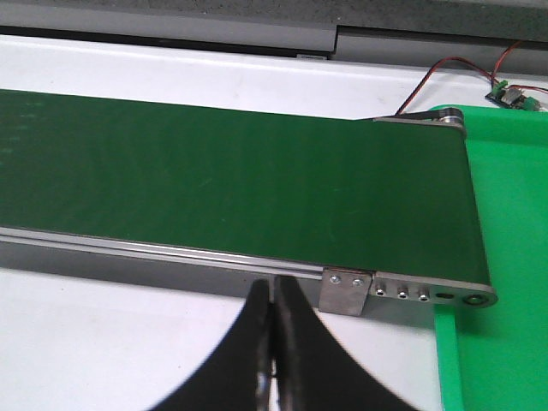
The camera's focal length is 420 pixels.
<question>In 3D, how far are the fingertips from the green tray @ (493, 348)?</question>
<answer>About 10.5 inches</answer>
